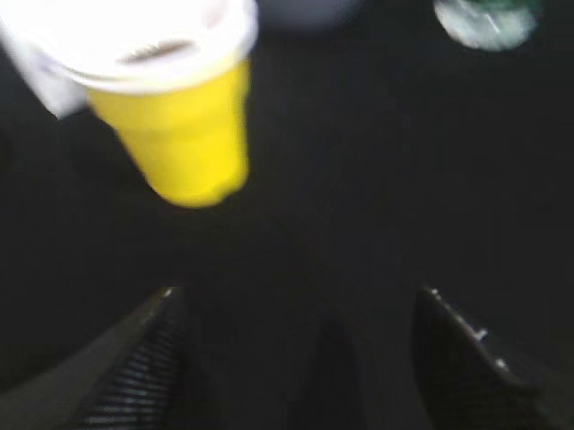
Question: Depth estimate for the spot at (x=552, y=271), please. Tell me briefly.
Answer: Close to 6.8 inches.

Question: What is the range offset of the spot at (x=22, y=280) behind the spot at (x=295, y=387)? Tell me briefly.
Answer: The spot at (x=22, y=280) sits 1.3 inches further back.

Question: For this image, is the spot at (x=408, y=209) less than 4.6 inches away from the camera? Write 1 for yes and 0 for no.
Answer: 0

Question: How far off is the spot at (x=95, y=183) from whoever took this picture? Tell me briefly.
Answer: It's roughly 8.5 inches from the lens.

